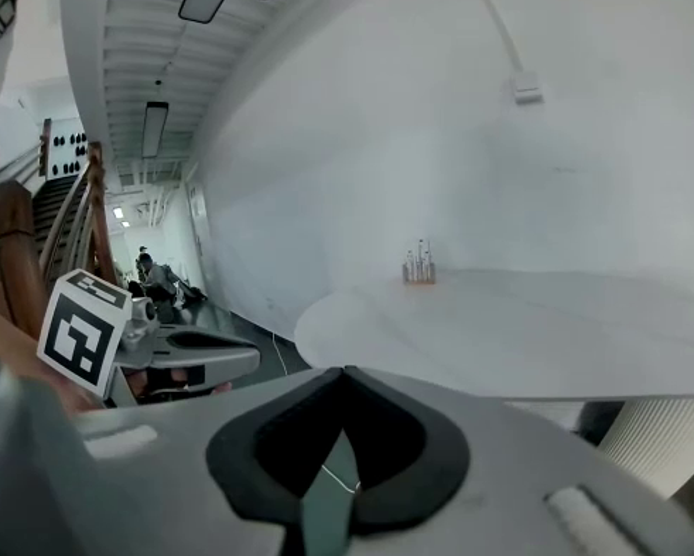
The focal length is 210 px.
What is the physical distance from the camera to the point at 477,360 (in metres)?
0.30

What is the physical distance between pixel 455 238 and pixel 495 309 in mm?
360

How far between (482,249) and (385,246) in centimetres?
39.6

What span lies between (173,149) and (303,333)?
3605 mm

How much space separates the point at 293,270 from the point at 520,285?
4.104 ft

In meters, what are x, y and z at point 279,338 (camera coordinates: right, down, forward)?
(-0.615, 0.560, 1.865)

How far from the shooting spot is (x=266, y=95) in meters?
1.11

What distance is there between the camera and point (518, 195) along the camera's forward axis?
53.6 cm

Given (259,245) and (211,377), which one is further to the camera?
(259,245)

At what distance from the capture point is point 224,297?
273.2 centimetres

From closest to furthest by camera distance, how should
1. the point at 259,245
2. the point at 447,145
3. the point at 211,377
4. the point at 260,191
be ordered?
the point at 211,377 → the point at 447,145 → the point at 260,191 → the point at 259,245

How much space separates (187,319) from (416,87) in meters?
3.76

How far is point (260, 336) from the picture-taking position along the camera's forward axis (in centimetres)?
204.4

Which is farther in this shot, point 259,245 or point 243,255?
point 243,255

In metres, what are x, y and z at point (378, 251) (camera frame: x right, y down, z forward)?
(0.140, -0.120, 0.942)

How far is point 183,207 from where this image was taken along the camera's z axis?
10.793 ft

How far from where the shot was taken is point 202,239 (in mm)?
2780

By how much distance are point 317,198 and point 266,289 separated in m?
1.00

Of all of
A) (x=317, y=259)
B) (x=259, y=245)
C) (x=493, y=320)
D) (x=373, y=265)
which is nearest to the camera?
(x=493, y=320)

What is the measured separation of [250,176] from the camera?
146.6cm

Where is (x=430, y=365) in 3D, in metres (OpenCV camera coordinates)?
(0.130, 0.139, 0.312)

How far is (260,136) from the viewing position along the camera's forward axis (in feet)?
4.13
